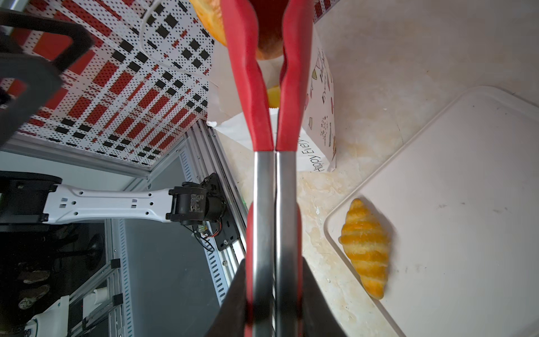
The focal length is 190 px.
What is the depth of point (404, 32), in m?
0.422
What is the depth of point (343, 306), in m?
0.352
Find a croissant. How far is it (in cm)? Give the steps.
Position in the image: (363, 239)
Edge pixels: (349, 258), (388, 237)
Size in pixels = sqrt((388 - 349)**2 + (258 - 237)**2) = 44 px
Real size ~ 7.2 cm
Depth = focal length * real size / size in pixels = 190 * 7.2 / 44 = 31.1 cm
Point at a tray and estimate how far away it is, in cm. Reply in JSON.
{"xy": [452, 195], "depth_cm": 31.9}
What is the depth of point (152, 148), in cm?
67.1
